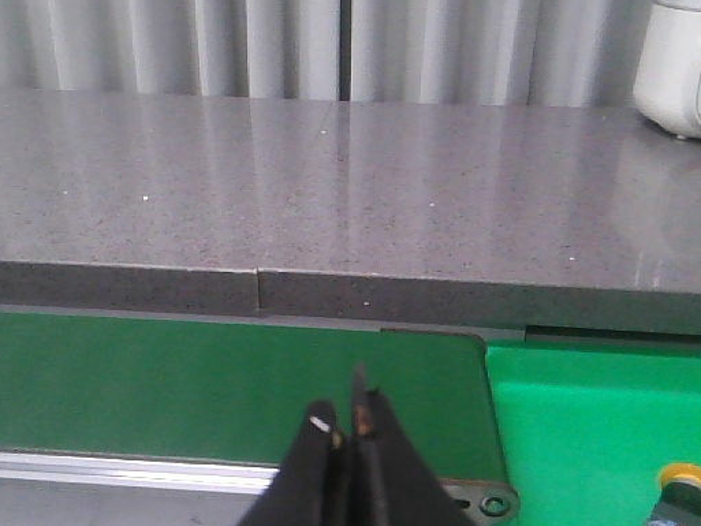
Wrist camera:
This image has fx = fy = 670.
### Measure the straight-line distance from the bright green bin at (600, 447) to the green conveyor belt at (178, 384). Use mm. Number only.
312

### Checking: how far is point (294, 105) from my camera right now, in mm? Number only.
1081

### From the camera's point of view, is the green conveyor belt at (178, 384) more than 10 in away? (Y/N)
Y

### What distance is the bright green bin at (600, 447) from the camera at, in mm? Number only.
508

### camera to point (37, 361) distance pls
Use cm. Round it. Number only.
47

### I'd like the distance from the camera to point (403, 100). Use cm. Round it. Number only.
114

